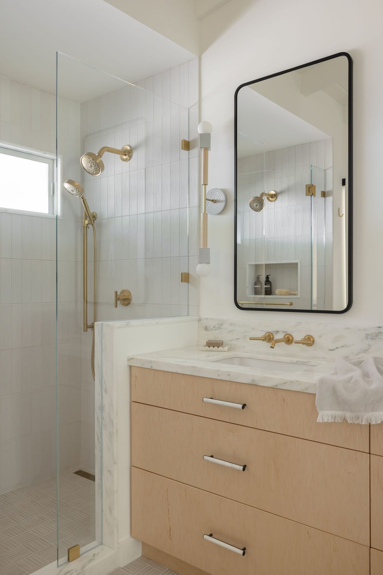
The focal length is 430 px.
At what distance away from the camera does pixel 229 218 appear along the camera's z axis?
7.64 feet

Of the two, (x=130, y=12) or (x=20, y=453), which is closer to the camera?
(x=130, y=12)

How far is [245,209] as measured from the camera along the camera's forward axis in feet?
7.35

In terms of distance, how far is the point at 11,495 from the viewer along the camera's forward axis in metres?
2.48

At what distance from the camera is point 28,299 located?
263 centimetres

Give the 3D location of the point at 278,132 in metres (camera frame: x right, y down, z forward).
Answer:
(0.42, -0.75, 2.10)

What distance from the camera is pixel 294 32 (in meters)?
2.06

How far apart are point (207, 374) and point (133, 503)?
0.72 metres

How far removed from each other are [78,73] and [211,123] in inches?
34.1

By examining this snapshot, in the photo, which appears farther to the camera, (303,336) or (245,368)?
(303,336)

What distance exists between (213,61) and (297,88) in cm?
62

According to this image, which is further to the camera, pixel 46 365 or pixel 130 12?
pixel 46 365

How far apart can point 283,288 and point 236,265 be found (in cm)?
30

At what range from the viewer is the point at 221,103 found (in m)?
2.36

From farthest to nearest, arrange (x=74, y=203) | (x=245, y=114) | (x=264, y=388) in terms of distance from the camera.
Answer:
(x=245, y=114) → (x=74, y=203) → (x=264, y=388)

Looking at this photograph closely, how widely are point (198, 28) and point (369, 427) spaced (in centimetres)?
228

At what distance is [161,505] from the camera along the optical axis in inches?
70.6

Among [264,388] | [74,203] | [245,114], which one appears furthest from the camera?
[245,114]

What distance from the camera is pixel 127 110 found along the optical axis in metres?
2.03

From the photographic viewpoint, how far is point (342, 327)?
1.89 metres

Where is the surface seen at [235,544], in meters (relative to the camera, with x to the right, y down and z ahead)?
(0.16, 0.94, 1.57)

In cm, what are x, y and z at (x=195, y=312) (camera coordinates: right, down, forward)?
(2, 14, 243)

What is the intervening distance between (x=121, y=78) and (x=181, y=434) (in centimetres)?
217
